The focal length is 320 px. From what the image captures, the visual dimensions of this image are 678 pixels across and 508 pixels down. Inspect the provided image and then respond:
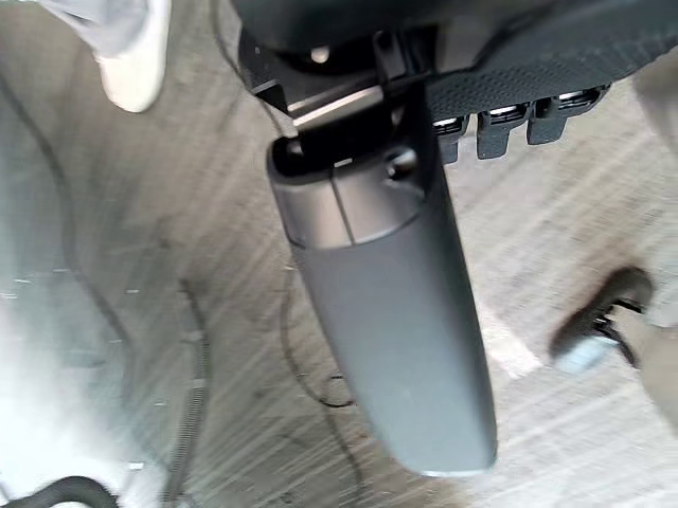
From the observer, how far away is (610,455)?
67.3 cm

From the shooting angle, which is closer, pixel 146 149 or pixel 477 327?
pixel 477 327

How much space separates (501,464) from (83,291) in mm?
1181

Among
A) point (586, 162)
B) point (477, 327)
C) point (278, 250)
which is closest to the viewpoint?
point (477, 327)

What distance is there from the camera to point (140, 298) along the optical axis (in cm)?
85.6

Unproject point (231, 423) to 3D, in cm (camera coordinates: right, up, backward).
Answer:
(-32.0, -46.3, -88.4)

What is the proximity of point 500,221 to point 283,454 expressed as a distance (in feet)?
2.64

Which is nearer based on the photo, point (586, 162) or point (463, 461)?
point (463, 461)

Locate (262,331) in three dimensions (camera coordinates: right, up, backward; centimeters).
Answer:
(-21.0, -18.6, -79.1)

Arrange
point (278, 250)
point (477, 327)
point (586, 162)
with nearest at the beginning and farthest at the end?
1. point (477, 327)
2. point (586, 162)
3. point (278, 250)

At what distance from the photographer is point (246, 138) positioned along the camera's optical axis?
0.68 metres

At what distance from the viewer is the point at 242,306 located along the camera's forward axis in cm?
78.8

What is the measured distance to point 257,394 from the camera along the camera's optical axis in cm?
83.9

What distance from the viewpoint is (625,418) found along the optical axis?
2.124 feet

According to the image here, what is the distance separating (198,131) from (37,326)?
853mm

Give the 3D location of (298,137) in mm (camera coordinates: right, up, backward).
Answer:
(-8, 19, -51)

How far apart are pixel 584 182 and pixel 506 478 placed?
2.217 feet

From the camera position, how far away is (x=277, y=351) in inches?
31.30

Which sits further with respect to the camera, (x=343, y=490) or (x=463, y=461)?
(x=343, y=490)

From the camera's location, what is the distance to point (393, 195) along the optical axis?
0.151 ft

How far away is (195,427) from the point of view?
91.1cm

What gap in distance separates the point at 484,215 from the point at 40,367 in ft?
4.58
